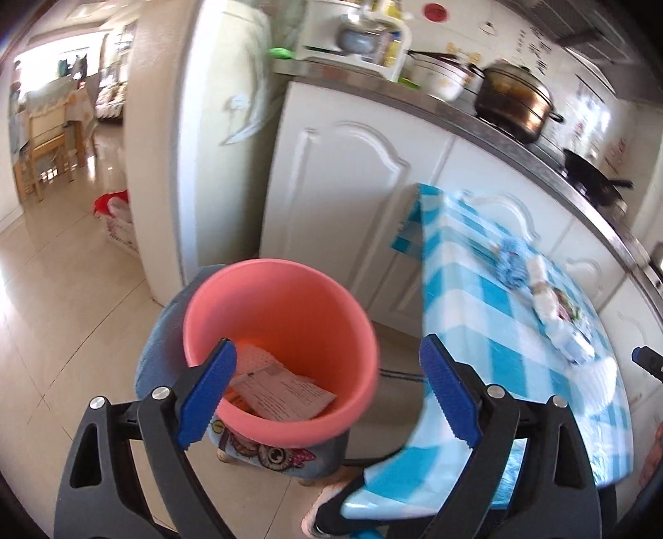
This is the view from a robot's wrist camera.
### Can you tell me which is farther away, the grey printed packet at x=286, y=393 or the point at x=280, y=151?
The point at x=280, y=151.

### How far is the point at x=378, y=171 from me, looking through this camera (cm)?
56.0 cm.

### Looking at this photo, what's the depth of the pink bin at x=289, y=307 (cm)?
36.9 cm.

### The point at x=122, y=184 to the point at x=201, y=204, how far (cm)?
83.0 cm.

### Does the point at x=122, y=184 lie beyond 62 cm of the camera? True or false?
True.

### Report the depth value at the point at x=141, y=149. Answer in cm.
39.5 cm.

